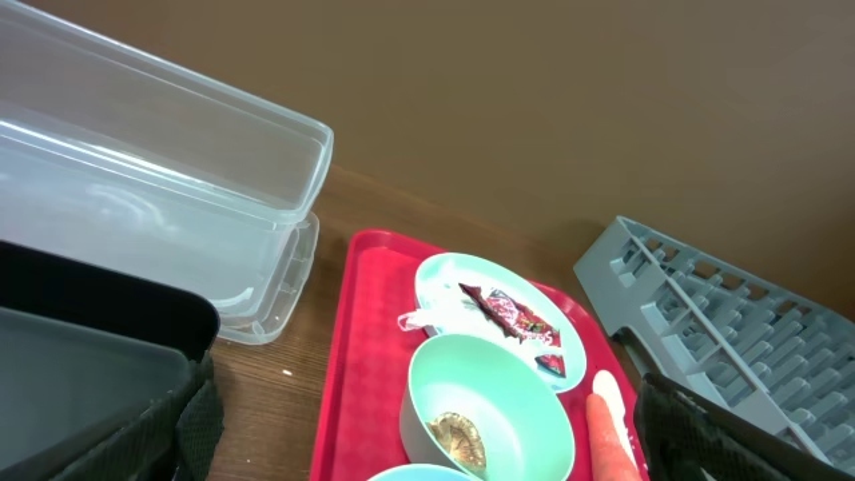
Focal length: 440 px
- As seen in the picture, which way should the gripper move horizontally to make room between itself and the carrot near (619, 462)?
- left
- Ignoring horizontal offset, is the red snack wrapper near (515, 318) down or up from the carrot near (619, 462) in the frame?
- up
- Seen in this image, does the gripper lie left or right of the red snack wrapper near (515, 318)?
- left
